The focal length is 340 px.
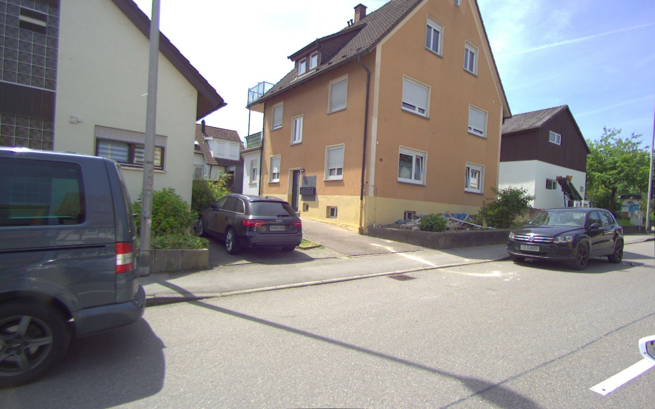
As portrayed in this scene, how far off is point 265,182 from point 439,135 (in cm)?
962

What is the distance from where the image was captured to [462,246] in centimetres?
1117

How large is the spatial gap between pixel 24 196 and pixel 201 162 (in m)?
36.5

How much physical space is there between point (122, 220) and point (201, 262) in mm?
3819

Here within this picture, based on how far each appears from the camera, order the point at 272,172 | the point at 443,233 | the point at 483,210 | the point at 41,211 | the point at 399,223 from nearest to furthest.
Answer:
the point at 41,211
the point at 443,233
the point at 399,223
the point at 483,210
the point at 272,172

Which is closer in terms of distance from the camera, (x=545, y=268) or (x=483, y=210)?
(x=545, y=268)

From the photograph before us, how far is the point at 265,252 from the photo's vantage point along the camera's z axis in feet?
27.7

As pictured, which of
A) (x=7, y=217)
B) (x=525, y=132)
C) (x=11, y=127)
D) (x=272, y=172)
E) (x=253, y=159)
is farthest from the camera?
(x=525, y=132)

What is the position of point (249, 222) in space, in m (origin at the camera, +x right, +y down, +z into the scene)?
(-1.89, 0.34, 7.88)

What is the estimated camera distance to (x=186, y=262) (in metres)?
6.75

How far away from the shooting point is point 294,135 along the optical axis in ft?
57.3

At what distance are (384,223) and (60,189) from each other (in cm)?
1081

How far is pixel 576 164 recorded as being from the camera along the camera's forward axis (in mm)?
26517

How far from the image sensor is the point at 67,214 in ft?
9.89

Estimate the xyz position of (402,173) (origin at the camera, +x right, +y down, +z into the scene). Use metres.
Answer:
(3.05, -1.34, 14.25)

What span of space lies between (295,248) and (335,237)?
2313 mm

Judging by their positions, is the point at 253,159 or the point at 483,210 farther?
the point at 253,159

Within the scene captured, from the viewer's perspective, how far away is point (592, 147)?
98.1 feet

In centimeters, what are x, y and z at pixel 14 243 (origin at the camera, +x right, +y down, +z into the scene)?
(-257, 29, 274)

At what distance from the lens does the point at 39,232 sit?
2.83 meters

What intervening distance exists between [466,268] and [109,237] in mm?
7678

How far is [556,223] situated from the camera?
9.29m

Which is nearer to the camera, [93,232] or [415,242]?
[93,232]
